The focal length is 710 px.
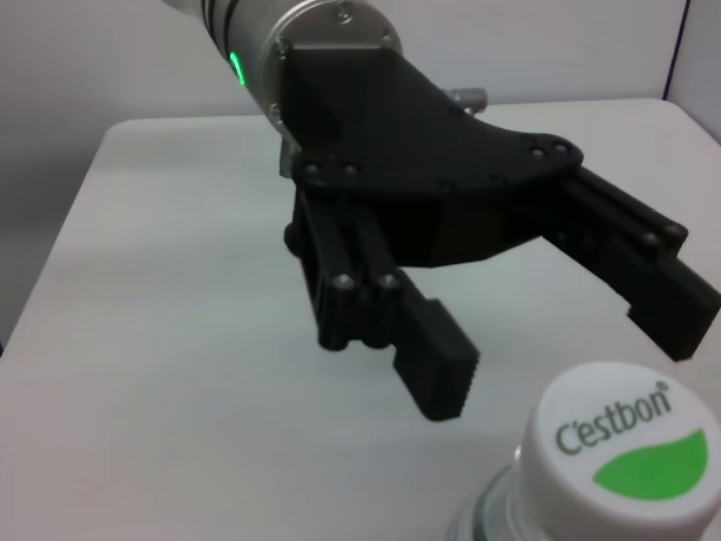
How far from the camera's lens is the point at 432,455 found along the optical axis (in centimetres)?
38.7

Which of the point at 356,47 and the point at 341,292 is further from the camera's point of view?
the point at 356,47

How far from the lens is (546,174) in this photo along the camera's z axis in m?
0.223

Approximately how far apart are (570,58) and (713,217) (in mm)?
252

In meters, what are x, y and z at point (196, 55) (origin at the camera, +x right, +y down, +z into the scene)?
(-0.163, -0.213, 0.710)

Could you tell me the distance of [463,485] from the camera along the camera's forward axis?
0.372m

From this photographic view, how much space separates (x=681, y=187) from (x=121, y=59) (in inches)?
21.11

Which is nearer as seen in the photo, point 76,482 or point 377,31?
point 377,31

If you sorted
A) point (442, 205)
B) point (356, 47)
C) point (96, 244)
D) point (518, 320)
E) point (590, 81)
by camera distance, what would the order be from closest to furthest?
point (442, 205) → point (356, 47) → point (518, 320) → point (96, 244) → point (590, 81)

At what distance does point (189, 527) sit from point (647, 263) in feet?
0.839

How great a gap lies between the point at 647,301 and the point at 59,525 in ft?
0.978

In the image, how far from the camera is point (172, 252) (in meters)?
0.544

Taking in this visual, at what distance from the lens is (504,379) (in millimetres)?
433

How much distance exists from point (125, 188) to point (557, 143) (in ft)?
1.547

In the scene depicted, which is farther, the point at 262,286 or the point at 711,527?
the point at 262,286

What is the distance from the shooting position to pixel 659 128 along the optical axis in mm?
710

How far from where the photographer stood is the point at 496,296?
0.497 meters

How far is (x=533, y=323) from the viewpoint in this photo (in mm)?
475

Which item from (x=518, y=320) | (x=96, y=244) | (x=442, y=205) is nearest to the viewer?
(x=442, y=205)

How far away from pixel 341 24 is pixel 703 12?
54.8cm

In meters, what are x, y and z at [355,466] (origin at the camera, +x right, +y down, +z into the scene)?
(-0.003, 0.105, 0.382)

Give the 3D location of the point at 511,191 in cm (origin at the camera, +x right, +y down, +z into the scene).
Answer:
(4.6, -2.4, 21.6)

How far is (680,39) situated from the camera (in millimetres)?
734
